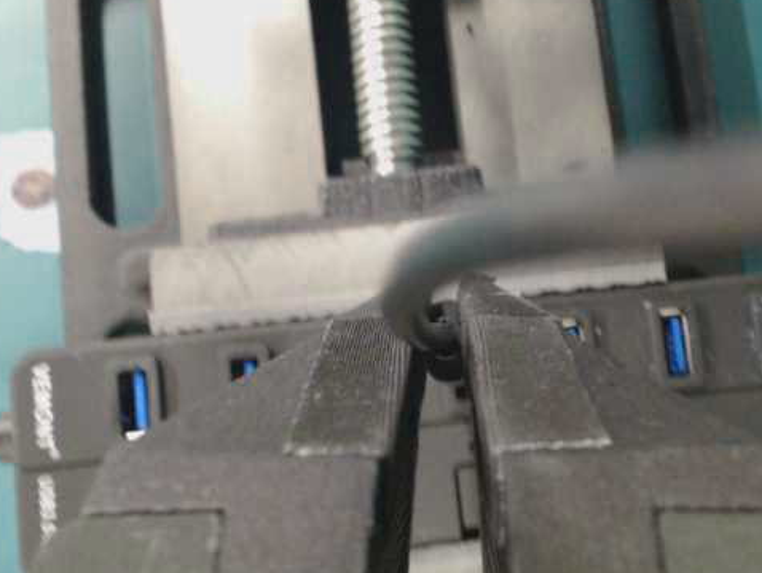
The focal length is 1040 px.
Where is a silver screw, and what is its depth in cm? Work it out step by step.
Pixel: (394, 104)
Edges: (351, 39), (410, 33)
Apparent size = √((410 − 351)² + (39 − 33)²) = 59 px
Real size ≈ 1.3 cm
Distance from the camera = focal length × real size / apparent size = 1040 × 1.3 / 59 = 22.9 cm
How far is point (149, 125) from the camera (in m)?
0.258
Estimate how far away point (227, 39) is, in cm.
23.0
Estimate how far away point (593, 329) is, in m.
0.203
